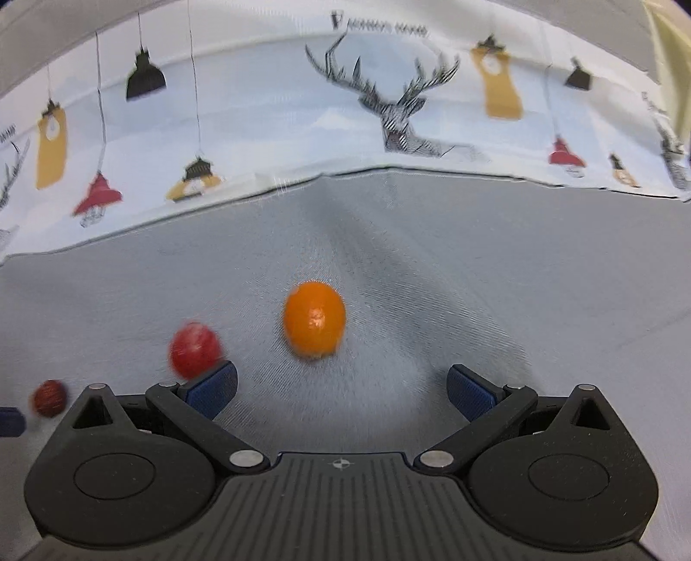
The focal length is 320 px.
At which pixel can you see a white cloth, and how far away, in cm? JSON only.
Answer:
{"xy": [281, 108], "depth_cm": 32.0}

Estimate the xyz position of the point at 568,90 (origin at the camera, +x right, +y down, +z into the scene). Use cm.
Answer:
(34.1, -30.2, 32.8)

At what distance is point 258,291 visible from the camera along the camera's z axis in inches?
7.83

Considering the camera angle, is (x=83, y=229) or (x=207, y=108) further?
(x=207, y=108)

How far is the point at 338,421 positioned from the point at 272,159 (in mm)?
266

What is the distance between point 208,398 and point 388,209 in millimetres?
193

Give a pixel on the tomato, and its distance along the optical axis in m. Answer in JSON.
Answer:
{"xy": [194, 348], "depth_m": 0.157}

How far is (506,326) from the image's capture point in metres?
0.166

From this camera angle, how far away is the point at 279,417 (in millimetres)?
144

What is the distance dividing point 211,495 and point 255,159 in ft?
1.053

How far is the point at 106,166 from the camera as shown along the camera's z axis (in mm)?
294

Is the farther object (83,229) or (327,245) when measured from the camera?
(83,229)

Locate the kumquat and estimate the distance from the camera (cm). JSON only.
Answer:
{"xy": [314, 319], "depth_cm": 16.1}

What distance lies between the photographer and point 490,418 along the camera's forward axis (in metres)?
0.071

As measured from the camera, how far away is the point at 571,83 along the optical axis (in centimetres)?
32.1

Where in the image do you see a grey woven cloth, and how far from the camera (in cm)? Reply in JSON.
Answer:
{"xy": [475, 302], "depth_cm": 17.9}

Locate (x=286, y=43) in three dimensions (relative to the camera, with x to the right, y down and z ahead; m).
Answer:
(-0.064, -0.281, 0.285)

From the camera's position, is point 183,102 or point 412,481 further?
point 183,102

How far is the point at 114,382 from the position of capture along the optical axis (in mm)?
153

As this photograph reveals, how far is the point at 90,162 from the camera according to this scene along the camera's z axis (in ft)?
0.954

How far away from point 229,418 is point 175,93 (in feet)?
1.169
